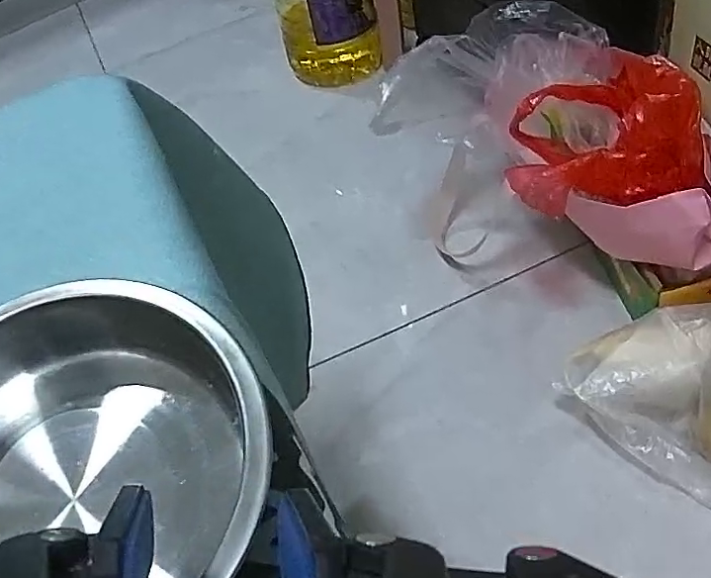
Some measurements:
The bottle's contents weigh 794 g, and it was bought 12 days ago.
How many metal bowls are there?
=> There is one metal bowl.
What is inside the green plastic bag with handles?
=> The plastic bag with handles is red, not green, and its contents can't be clearly seen.
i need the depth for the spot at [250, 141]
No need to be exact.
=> 112cm
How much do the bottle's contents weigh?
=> 794 g
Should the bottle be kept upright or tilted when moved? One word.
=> Upright
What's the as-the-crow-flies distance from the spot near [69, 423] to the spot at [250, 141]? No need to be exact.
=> 97cm
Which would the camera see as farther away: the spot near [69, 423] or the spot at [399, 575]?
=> the spot near [69, 423]
